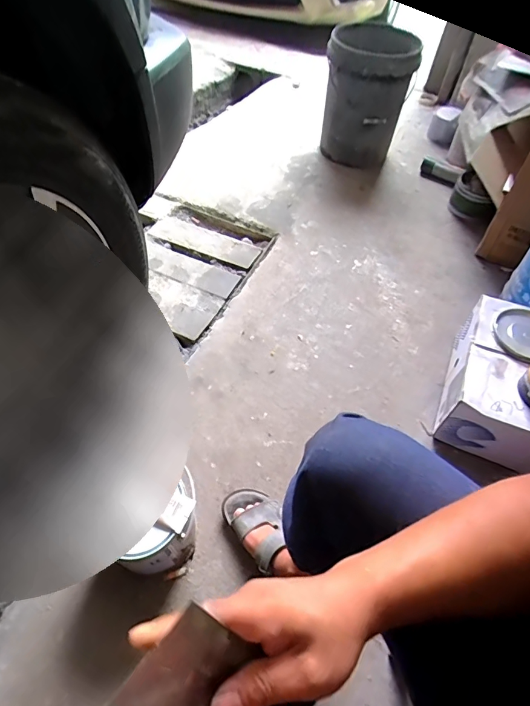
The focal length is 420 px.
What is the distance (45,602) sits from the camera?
726mm

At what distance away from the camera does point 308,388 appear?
1025 millimetres

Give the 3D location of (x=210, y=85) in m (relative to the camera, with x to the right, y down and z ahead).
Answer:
(-0.272, -1.346, 2.087)

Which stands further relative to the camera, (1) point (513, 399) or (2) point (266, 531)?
(1) point (513, 399)

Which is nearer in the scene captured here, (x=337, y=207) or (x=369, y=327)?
(x=369, y=327)

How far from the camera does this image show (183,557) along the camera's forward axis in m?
0.770

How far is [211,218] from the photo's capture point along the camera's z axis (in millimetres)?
1426

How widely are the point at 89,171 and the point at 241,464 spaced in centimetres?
61.5

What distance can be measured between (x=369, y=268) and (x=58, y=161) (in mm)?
942

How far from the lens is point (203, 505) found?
835 mm

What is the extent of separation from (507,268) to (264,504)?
42.72 inches

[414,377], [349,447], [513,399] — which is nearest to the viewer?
[349,447]

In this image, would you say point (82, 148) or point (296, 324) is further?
point (296, 324)

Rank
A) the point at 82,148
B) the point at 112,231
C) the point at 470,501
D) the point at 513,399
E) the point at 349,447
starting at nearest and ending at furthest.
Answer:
the point at 470,501
the point at 349,447
the point at 82,148
the point at 112,231
the point at 513,399

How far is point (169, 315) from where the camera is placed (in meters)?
1.161

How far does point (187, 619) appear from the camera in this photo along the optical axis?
22.8cm

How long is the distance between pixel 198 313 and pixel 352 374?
1.497 ft

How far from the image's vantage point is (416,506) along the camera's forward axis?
384 millimetres

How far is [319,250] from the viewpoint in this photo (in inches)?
52.04

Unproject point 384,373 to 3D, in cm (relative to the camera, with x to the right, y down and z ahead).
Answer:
(30.3, 5.3, 105.2)

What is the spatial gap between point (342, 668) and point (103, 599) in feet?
2.099

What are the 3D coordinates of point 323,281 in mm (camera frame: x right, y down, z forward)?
(176, -216, 1250)

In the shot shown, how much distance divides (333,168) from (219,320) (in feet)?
2.966
